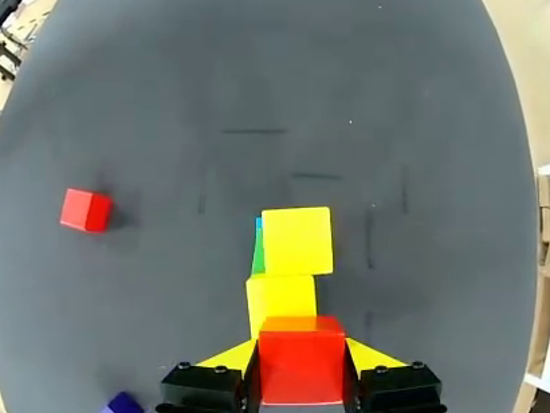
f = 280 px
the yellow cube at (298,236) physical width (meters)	0.029
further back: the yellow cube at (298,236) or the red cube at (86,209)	red cube
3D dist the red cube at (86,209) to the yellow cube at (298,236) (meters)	0.170
